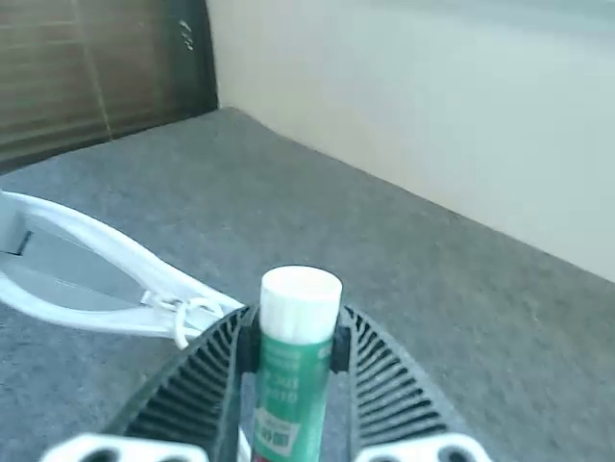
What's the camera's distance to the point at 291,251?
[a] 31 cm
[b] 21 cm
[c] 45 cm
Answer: c
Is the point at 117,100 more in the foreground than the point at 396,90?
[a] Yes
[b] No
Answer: b
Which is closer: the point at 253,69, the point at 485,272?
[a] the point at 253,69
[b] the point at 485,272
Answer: b
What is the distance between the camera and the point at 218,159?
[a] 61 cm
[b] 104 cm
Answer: a
